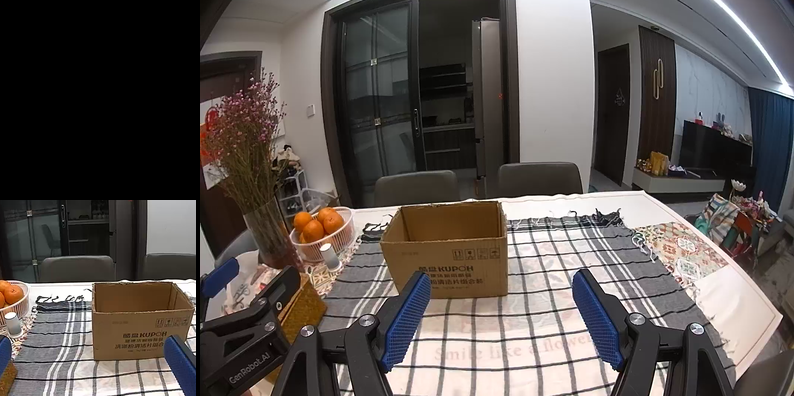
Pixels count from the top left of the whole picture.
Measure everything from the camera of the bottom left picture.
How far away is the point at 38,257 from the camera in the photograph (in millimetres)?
1758

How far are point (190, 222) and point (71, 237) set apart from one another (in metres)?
2.422

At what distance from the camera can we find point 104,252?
3547 millimetres

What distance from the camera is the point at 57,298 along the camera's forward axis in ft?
2.405

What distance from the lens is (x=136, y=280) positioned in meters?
1.864

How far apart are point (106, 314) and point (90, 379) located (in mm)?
160

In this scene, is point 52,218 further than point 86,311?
Yes

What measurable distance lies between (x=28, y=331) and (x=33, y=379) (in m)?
0.189

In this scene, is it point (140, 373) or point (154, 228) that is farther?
point (154, 228)

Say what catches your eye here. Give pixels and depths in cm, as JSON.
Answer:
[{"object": "open brown cardboard box", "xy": [141, 320], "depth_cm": 37.7}, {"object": "small white cylinder", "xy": [12, 324], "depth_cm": 49.9}]

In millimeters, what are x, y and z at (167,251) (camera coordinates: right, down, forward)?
(666, -427, 1630)

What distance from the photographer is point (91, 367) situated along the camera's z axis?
42.7cm

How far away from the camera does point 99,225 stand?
3316mm

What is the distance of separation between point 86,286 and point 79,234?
2.822 meters

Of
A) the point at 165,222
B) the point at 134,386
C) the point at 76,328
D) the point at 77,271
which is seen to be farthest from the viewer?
the point at 165,222

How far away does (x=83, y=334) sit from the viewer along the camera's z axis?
53.8 centimetres

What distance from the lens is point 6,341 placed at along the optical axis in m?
0.107

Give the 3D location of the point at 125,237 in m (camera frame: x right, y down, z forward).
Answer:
(0.279, -0.600, 1.783)
